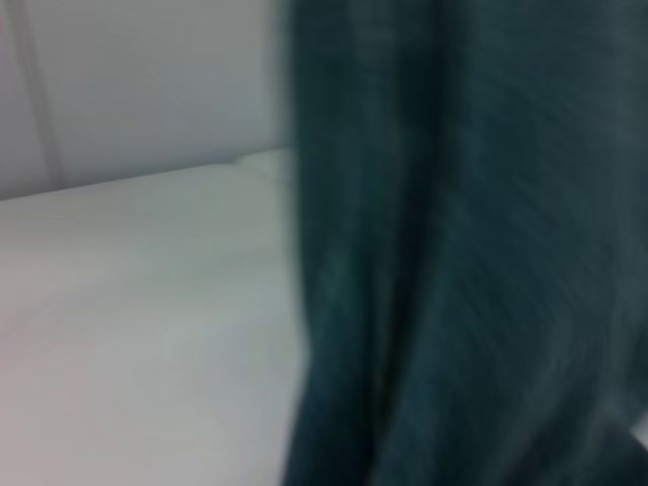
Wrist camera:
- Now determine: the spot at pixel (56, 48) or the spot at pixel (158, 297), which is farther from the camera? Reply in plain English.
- The spot at pixel (56, 48), I'd say.
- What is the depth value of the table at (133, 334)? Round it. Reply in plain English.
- 37cm.
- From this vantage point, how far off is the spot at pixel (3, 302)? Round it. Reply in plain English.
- That's 41cm.
